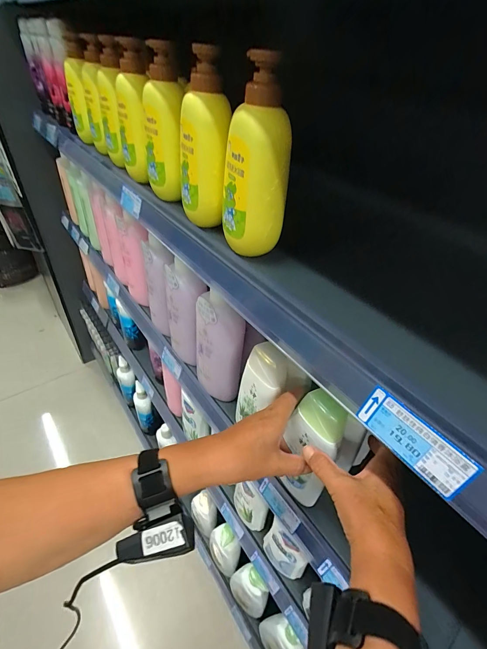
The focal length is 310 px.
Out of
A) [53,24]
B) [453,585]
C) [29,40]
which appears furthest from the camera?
[29,40]

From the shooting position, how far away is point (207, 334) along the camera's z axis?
1.707 feet

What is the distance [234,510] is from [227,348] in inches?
17.74

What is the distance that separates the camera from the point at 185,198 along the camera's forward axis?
1.385 feet

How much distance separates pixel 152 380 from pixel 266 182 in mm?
843

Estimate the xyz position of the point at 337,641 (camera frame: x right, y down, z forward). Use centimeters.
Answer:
(6.7, 22.9, 22.5)

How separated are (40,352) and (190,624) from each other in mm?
1576

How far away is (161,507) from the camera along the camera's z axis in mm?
311

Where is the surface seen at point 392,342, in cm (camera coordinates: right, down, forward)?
(13.8, 1.6, 28.9)

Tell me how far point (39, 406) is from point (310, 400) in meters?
1.78

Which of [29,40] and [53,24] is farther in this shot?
[29,40]

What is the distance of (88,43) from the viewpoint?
0.60 metres

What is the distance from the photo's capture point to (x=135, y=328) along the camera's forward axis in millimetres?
1032

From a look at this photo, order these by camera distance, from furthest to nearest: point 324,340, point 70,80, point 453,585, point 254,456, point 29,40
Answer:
point 29,40, point 70,80, point 453,585, point 254,456, point 324,340

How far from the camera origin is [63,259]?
5.104ft

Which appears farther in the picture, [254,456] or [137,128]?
[137,128]

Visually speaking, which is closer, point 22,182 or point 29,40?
point 29,40

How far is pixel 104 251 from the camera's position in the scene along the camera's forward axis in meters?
0.93

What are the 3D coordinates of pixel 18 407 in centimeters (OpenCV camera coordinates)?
(-118.8, 43.6, 164.9)

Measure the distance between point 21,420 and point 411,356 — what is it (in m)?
1.98

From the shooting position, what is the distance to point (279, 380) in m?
0.42

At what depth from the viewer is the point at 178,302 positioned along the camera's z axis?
567mm

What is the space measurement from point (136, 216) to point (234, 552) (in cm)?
84.6
